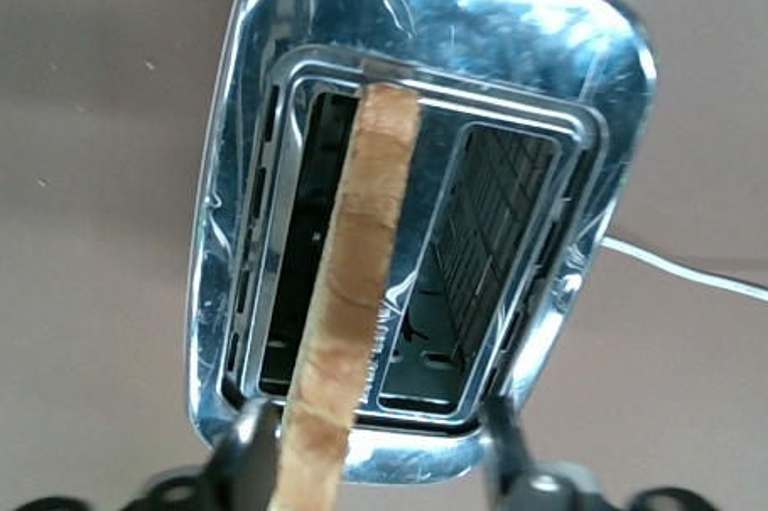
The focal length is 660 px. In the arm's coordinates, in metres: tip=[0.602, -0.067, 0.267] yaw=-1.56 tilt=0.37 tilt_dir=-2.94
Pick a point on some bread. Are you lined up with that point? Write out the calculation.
Bread: at (351, 279)
Where the gripper would land: (375, 362)
Gap right in the image ≈ -0.006 m
Gap up in the image ≈ 0.018 m
Image right, in the arm's axes = (cos(yaw), sin(yaw)) = (cos(-1.56), sin(-1.56)) = (0.011, -1.000)
Image up, in the arm's axes = (-sin(yaw), cos(yaw)) = (1.000, 0.011)
Move = gap right × image right + gap up × image up = -0.006 × (0.011, -1.000) + 0.018 × (1.000, 0.011) = (0.018, 0.006) m
Goal = tip + move = (0.602, -0.067) + (0.018, 0.006) = (0.620, -0.061) m
Distance to move = √(0.018² + 0.006²) = 0.019 m
Lined up (within 0.02 m)? 0.019 < 0.02, so yes
